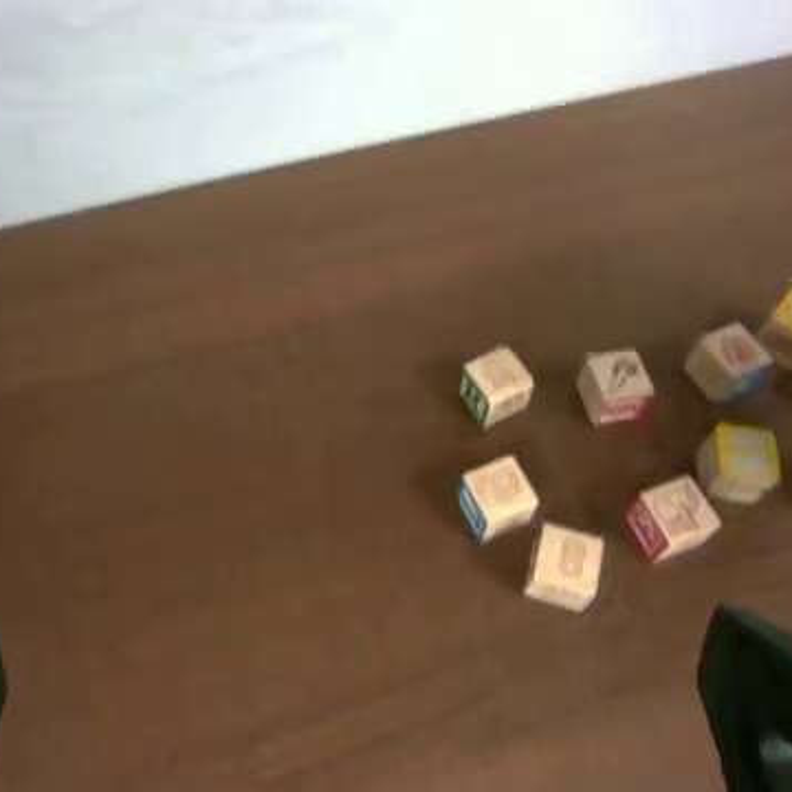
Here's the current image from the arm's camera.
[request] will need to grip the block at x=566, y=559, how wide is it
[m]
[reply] 0.033 m
